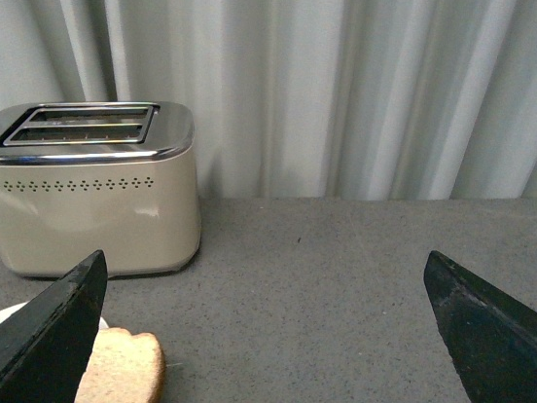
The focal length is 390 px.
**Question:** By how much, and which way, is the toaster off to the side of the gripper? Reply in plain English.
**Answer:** The TCP must translate sideways to align with the toaster, by 0.157 metres to the left.

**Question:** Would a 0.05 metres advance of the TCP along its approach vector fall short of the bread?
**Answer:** Yes.

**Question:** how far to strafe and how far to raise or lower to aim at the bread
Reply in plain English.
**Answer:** For a straight-on approach to the bread, shift the end effector 0.091 metres to the left and 0.221 metres down.

